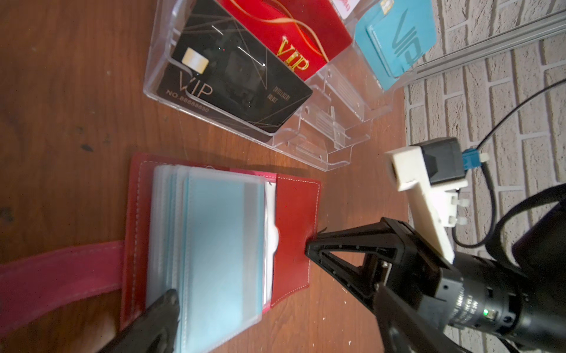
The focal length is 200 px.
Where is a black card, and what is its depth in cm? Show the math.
Position in the image: (234, 74)
Edges: (177, 43), (302, 103)
Span in the image = √((302 − 177)² + (103 − 43)²) = 139 px
Actual span ≈ 8.3 cm
Depth = focal length × actual span / span in the image = 200 × 8.3 / 139 = 11.9 cm
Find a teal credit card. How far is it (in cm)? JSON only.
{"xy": [396, 30], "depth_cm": 16.2}
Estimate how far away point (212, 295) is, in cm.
11.1
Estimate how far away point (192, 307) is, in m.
0.10
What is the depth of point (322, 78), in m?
0.16
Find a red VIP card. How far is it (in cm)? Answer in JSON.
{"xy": [301, 30], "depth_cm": 12.0}
